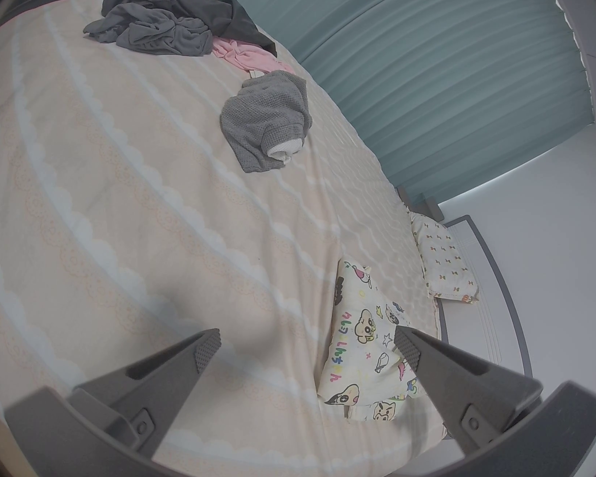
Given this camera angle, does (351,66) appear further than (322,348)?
Yes

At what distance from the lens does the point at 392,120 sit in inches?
46.29

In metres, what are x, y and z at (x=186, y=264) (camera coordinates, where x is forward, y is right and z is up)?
(0.142, -0.091, -0.021)

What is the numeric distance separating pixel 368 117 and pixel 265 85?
129.2 cm

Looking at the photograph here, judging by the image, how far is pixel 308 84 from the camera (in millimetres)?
743

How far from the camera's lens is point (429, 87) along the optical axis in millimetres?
915

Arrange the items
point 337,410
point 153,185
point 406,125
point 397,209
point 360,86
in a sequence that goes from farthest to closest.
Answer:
point 406,125, point 360,86, point 397,209, point 337,410, point 153,185

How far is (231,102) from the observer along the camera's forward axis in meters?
0.214

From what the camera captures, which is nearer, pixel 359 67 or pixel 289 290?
pixel 289 290

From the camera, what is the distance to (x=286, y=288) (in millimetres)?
209

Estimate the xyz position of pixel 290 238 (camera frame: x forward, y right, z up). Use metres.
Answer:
(0.244, -0.010, 0.000)

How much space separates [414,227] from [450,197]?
80.3cm

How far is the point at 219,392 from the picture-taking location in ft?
0.378

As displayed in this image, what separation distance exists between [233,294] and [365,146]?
46.55 inches

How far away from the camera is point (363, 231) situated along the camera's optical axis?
0.432 meters

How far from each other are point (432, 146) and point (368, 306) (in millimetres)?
1616

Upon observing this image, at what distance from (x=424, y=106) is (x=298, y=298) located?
160.0 centimetres

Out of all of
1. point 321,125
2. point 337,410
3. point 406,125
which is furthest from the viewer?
point 406,125

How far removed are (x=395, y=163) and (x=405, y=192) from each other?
318mm

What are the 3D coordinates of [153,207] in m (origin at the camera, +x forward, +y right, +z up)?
(0.136, -0.122, 0.026)

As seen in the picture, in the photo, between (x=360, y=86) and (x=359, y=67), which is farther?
(x=360, y=86)

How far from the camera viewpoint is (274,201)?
249 mm

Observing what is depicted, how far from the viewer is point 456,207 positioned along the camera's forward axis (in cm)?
135.5
